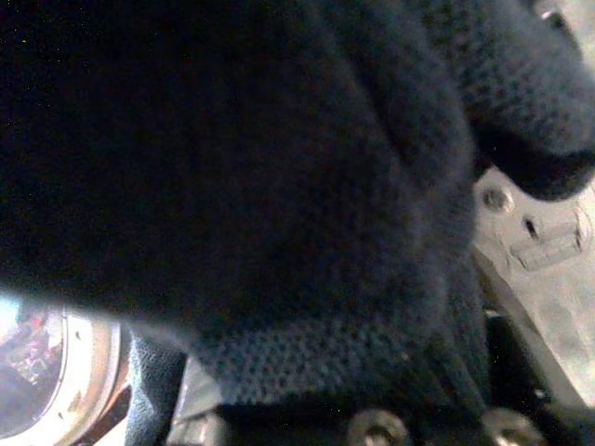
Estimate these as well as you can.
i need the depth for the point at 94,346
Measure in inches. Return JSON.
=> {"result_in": 11.1}
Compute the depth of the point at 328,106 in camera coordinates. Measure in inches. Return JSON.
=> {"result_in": 2.6}
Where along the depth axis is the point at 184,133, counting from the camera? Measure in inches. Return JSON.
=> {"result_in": 2.6}
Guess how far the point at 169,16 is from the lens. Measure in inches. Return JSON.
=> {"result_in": 2.5}
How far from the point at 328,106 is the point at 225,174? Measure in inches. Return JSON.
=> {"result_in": 0.9}
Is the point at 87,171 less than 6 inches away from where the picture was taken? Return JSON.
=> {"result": true}
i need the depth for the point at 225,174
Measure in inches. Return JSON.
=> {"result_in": 2.7}
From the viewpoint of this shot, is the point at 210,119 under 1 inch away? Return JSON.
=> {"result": false}
